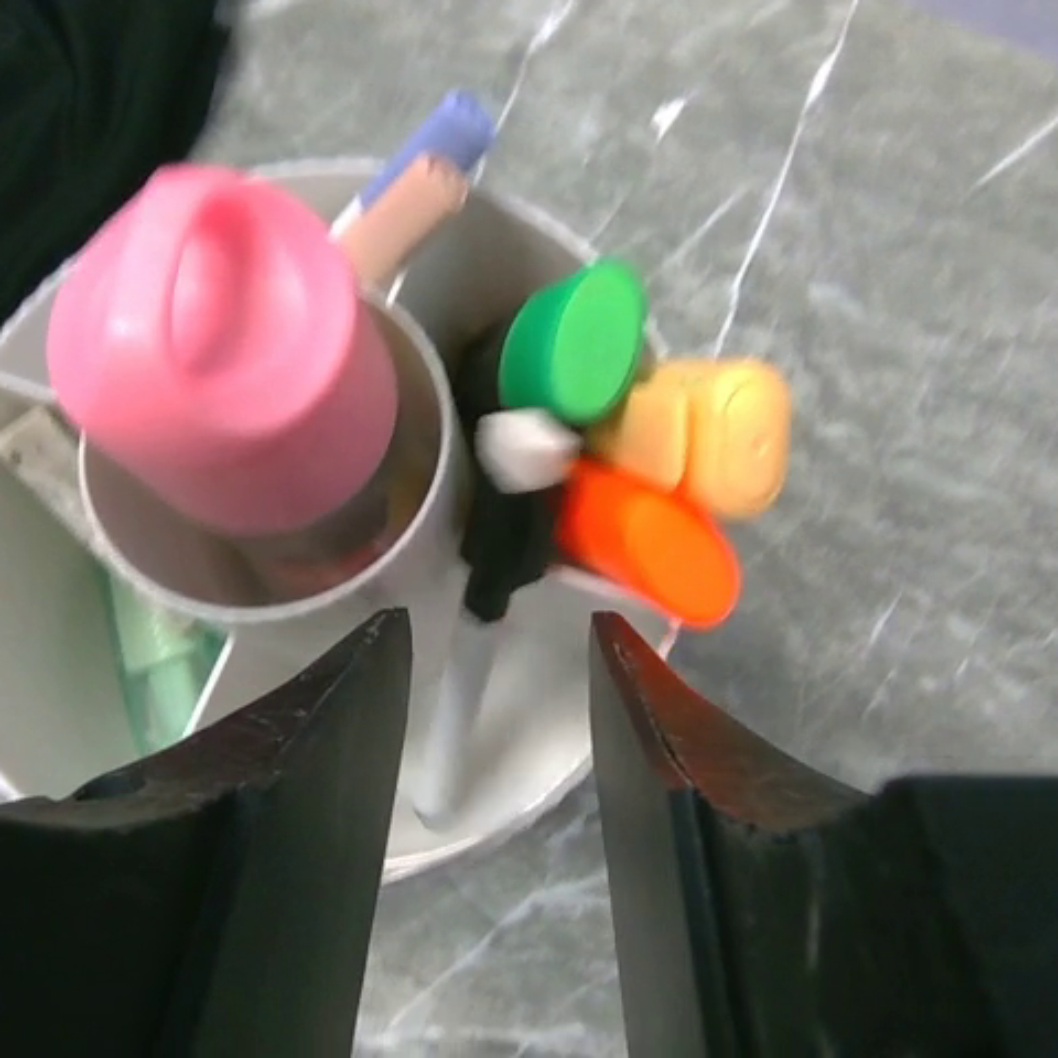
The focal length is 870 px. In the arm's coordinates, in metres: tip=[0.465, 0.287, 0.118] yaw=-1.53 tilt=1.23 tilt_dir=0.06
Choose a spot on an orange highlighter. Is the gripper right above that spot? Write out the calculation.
Orange highlighter: at (644, 538)
Where the gripper would land: (500, 646)
Offset right in the picture ~ 0.024 m
Offset up in the picture ~ 0.010 m
Picture right, in the arm's axes = (cos(yaw), sin(yaw)) = (cos(-1.53), sin(-1.53)) = (0.041, -0.999)
Picture up, in the arm's axes = (-sin(yaw), cos(yaw)) = (0.999, 0.041)
Move = offset right * picture right + offset up * picture up = 0.024 * (0.041, -0.999) + 0.010 * (0.999, 0.041) = (0.011, -0.024) m
Goal = tip + move = (0.465, 0.287) + (0.011, -0.024) = (0.476, 0.263) m
Distance to move = sqrt(0.011**2 + (-0.024)**2) = 0.026 m
Lined up (within 0.02 m)? 0.026 >= 0.02, so no
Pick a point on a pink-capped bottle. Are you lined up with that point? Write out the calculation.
Pink-capped bottle: at (223, 362)
Where the gripper would land: (500, 646)
Offset right in the picture ~ -0.027 m
Offset up in the picture ~ 0.019 m
Picture right, in the arm's axes = (cos(yaw), sin(yaw)) = (cos(-1.53), sin(-1.53)) = (0.041, -0.999)
Picture up, in the arm's axes = (-sin(yaw), cos(yaw)) = (0.999, 0.041)
Move = offset right * picture right + offset up * picture up = -0.027 * (0.041, -0.999) + 0.019 * (0.999, 0.041) = (0.018, 0.028) m
Goal = tip + move = (0.465, 0.287) + (0.018, 0.028) = (0.483, 0.315) m
Distance to move = sqrt(0.018**2 + 0.028**2) = 0.033 m
Lined up (within 0.02 m)? 0.033 >= 0.02, so no
